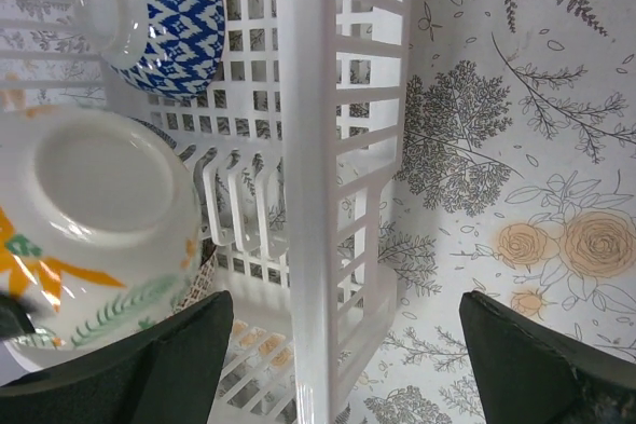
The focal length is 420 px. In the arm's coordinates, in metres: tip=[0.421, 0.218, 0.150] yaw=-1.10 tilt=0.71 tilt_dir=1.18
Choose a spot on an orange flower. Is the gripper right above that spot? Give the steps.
Orange flower: at (23, 258)
Where the gripper would land: (461, 199)
Error right in the image ≈ -0.110 m
Error up in the image ≈ 0.010 m (measured in the arm's xy plane; from this camera angle, the point appears below the landing spot)
Image right, in the arm's axes = (cos(yaw), sin(yaw)) = (cos(-1.10), sin(-1.10)) = (0.454, -0.891)
Image up, in the arm's axes = (-sin(yaw), cos(yaw)) = (0.891, 0.454)
Move = error right * image right + error up * image up = -0.110 * (0.454, -0.891) + 0.010 * (0.891, 0.454) = (-0.041, 0.103) m
Goal = tip + move = (0.421, 0.218) + (-0.041, 0.103) = (0.380, 0.321) m
Distance to move = sqrt((-0.041)^2 + 0.103^2) = 0.111 m
Lined up (within 0.02 m)? 0.111 >= 0.02, so no
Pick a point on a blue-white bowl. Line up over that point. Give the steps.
Blue-white bowl: at (156, 26)
Where the gripper would land: (461, 199)
Error right in the image ≈ -0.187 m
Error up in the image ≈ 0.105 m
Image right, in the arm's axes = (cos(yaw), sin(yaw)) = (cos(-1.10), sin(-1.10)) = (0.454, -0.891)
Image up, in the arm's axes = (-sin(yaw), cos(yaw)) = (0.891, 0.454)
Move = error right * image right + error up * image up = -0.187 * (0.454, -0.891) + 0.105 * (0.891, 0.454) = (0.009, 0.214) m
Goal = tip + move = (0.421, 0.218) + (0.009, 0.214) = (0.430, 0.432) m
Distance to move = sqrt(0.009^2 + 0.214^2) = 0.214 m
Lined up already (within 0.02 m)? 0.214 >= 0.02, so no
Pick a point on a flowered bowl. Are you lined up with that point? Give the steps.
Flowered bowl: at (101, 213)
Where the gripper would land: (461, 199)
Error right in the image ≈ -0.100 m
Error up in the image ≈ 0.022 m (measured in the arm's xy plane; from this camera angle, the point appears below the landing spot)
Image right, in the arm's axes = (cos(yaw), sin(yaw)) = (cos(-1.10), sin(-1.10)) = (0.454, -0.891)
Image up, in the arm's axes = (-sin(yaw), cos(yaw)) = (0.891, 0.454)
Move = error right * image right + error up * image up = -0.100 * (0.454, -0.891) + 0.022 * (0.891, 0.454) = (-0.026, 0.099) m
Goal = tip + move = (0.421, 0.218) + (-0.026, 0.099) = (0.395, 0.317) m
Distance to move = sqrt((-0.026)^2 + 0.099^2) = 0.102 m
Lined up (within 0.02 m)? 0.102 >= 0.02, so no
